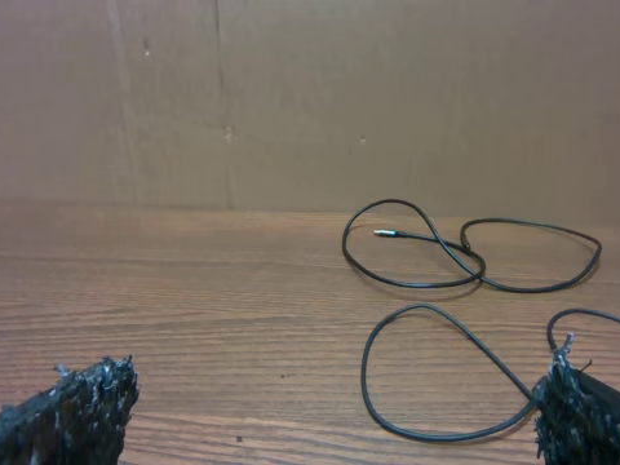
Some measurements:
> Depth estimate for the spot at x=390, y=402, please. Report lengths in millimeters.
313 millimeters
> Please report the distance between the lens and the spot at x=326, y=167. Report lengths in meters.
0.609 meters
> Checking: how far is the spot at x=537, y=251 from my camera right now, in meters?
0.521 meters
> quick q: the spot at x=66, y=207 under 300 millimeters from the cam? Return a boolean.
false
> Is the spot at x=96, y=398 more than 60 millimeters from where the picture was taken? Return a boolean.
true
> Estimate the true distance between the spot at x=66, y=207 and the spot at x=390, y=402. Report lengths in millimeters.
578 millimeters
